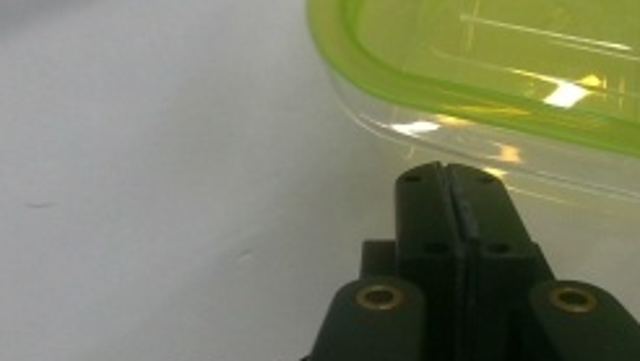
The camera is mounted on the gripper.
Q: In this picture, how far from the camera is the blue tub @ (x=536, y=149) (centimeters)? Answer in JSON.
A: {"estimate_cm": null}
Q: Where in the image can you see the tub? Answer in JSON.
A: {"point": [620, 32]}
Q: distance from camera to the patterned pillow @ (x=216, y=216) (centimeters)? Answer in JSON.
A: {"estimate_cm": null}
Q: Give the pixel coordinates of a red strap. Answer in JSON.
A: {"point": null}
